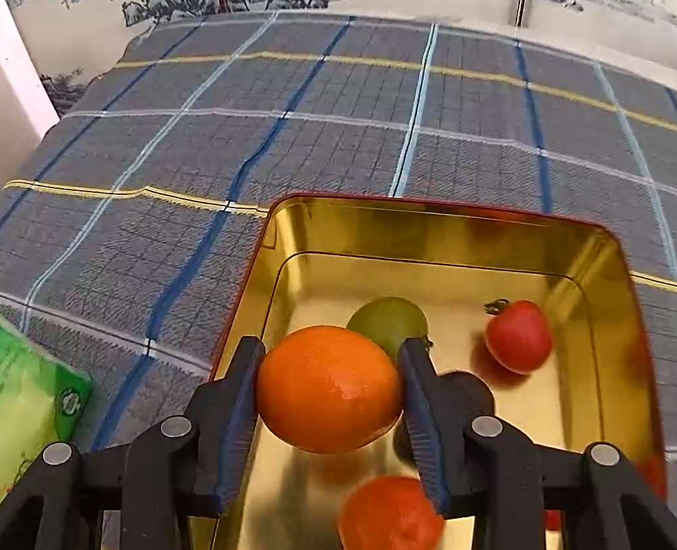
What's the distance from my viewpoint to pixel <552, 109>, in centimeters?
roughly 31.6 centimeters
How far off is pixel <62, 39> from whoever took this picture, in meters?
roughly 0.586 meters
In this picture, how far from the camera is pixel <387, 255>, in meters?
roughly 0.220 meters
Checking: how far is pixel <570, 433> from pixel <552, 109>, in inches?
roughly 11.2 inches
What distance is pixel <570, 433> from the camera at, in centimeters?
roughly 16.7 centimeters
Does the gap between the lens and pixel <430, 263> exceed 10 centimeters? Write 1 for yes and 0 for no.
1
